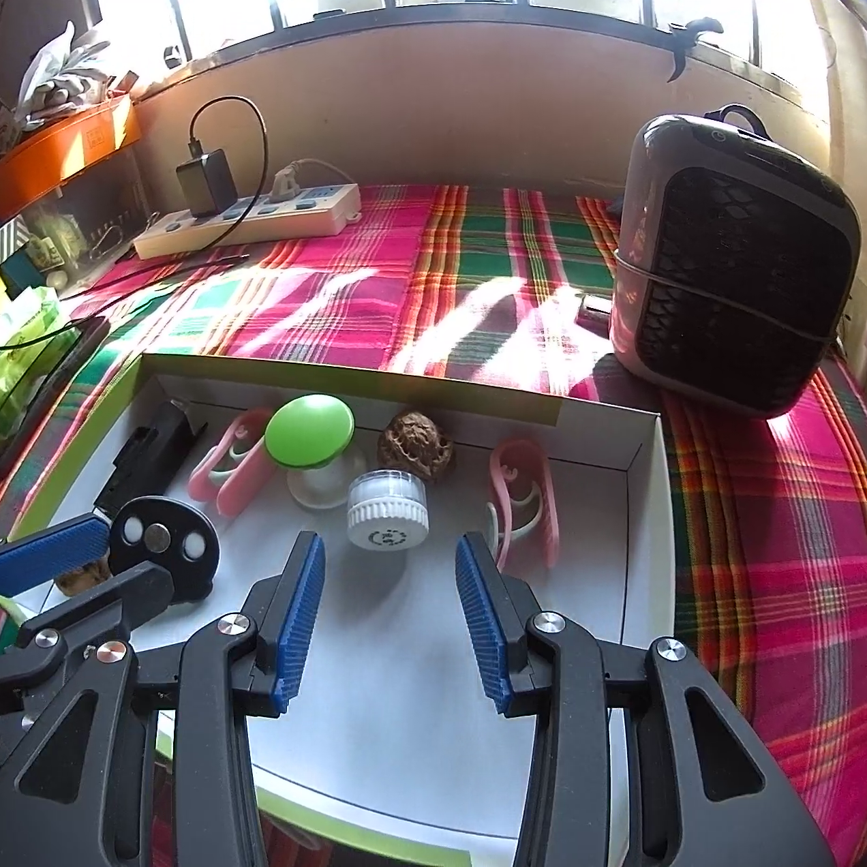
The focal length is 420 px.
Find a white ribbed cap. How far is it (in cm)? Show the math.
Pixel: (388, 510)
Edges: (347, 510), (427, 510)
Size in the image = 427 − 347 = 80 px
Physical size ≈ 2.5 cm
Distance from the camera = focal length × physical size / size in the image = 420 × 2.5 / 80 = 13.1 cm
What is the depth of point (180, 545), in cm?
13.7
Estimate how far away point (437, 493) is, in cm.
15.8
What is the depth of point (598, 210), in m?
0.325
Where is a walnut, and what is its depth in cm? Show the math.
Pixel: (415, 445)
Edges: (381, 434), (454, 455)
Size in the image = √((454 − 381)² + (455 − 434)²) = 76 px
Physical size ≈ 2.7 cm
Distance from the camera = focal length × physical size / size in the image = 420 × 2.7 / 76 = 14.9 cm
